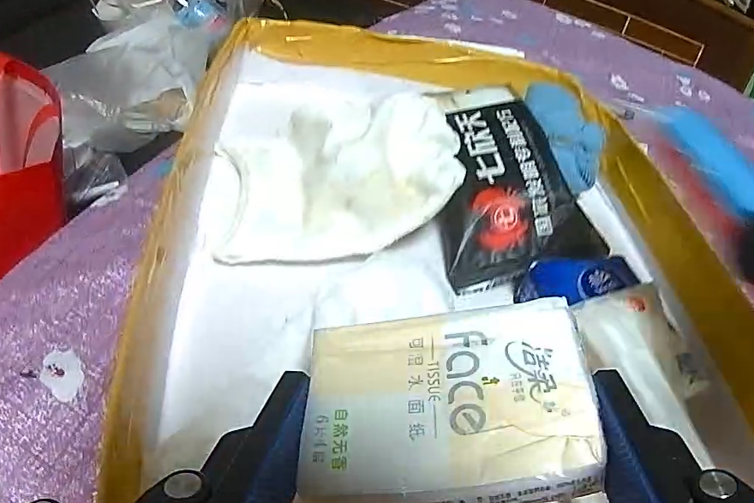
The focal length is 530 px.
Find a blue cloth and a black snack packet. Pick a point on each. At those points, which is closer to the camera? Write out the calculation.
Blue cloth: pixel (577, 143), depth ≈ 28.3 cm
Black snack packet: pixel (511, 205), depth ≈ 22.8 cm
Compare the depths: 22.8 < 28.3
Closer: black snack packet
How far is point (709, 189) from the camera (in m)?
0.142
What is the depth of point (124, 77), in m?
0.719
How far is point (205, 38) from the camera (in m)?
0.881
